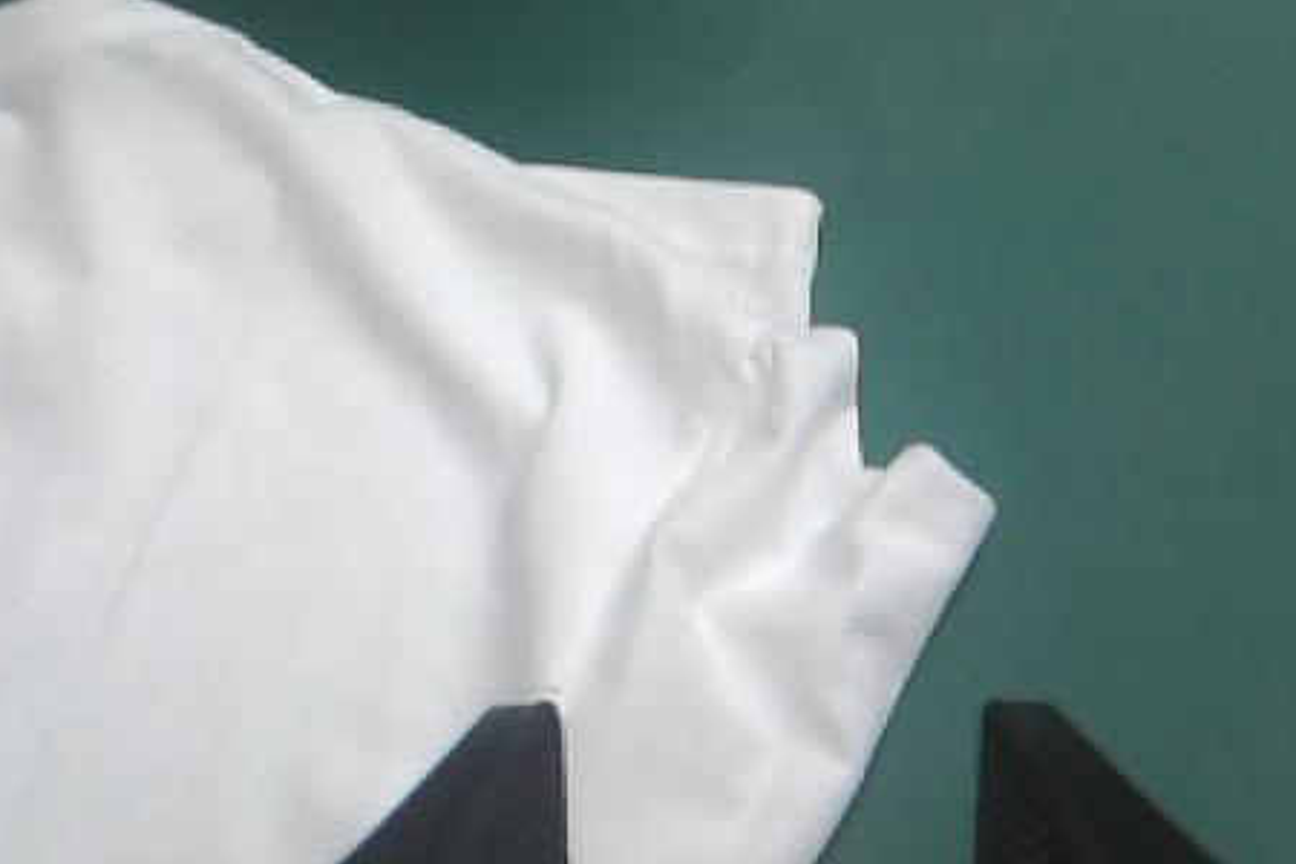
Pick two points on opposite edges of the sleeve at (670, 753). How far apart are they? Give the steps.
True size ~ 6.5 cm
Edges: (563, 704), (832, 827)
Size in pixels = sqrt((832 - 563)**2 + (827 - 704)**2) = 296 px
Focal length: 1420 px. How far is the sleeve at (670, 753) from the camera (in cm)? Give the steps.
Distance from the camera = focal length * true size / size in pixels = 1420 * 6.5 / 296 = 31.2 cm
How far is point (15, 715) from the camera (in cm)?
31.4
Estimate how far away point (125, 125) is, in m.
0.389
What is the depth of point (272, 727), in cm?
31.4
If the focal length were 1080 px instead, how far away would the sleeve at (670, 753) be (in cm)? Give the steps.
Distance from the camera = focal length * true size / size in pixels = 1080 * 6.5 / 296 = 23.7 cm
